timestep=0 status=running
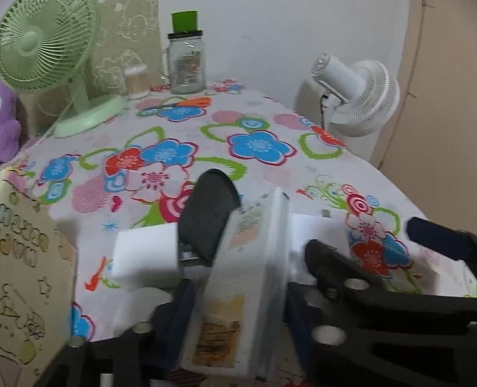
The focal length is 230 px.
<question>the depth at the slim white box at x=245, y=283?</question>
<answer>The distance between the camera and the slim white box at x=245, y=283 comes out to 10.3 centimeters.</answer>
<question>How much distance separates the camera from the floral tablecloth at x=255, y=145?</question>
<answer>The floral tablecloth at x=255, y=145 has a depth from the camera of 28.3 centimeters.</answer>
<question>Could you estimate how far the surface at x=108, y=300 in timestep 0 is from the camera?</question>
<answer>The surface at x=108, y=300 in timestep 0 is at a depth of 13.1 centimeters.</answer>
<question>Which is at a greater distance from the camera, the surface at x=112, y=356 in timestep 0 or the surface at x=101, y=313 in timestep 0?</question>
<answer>Out of the surface at x=112, y=356 in timestep 0 and the surface at x=101, y=313 in timestep 0, the one further from the camera is the surface at x=101, y=313 in timestep 0.</answer>
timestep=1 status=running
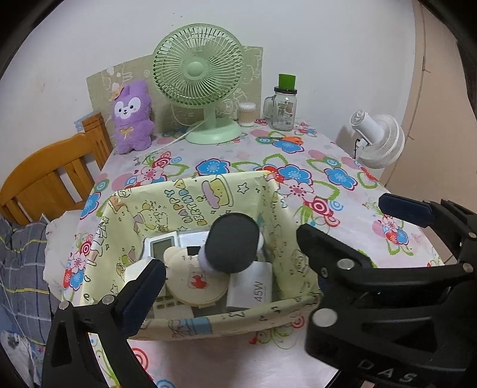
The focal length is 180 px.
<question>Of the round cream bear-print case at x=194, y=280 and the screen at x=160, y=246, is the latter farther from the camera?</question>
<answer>Yes.</answer>
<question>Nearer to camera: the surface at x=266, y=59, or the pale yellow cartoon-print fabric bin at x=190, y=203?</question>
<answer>The nearer to the camera, of the surface at x=266, y=59 and the pale yellow cartoon-print fabric bin at x=190, y=203, is the pale yellow cartoon-print fabric bin at x=190, y=203.</answer>
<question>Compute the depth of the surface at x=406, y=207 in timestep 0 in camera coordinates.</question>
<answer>The surface at x=406, y=207 in timestep 0 sits 21.1 centimeters from the camera.</answer>
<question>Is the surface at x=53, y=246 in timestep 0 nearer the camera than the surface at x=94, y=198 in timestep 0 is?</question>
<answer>Yes.</answer>
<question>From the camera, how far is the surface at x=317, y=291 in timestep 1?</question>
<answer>The depth of the surface at x=317, y=291 in timestep 1 is 11.3 centimeters.</answer>
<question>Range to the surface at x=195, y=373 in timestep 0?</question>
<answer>The surface at x=195, y=373 in timestep 0 is at a depth of 9.9 centimeters.</answer>
